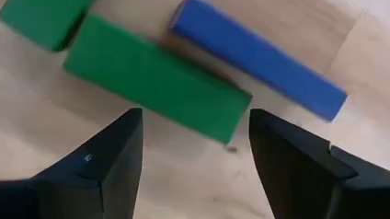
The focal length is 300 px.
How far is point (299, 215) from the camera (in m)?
0.07
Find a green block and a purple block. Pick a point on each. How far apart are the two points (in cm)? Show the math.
Green block: pixel (154, 78), depth ≈ 12.5 cm
Purple block: pixel (257, 69), depth ≈ 12.5 cm
Gap in the image plane ≈ 4.3 cm
Depth gap = 12.5 - 12.5 = 0.0 cm
Distance = √(gap in the image plane² + depth gap²) = √(4.3² + 0.0²) = 4.3 cm
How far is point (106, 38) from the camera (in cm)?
12.0
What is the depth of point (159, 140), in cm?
14.2
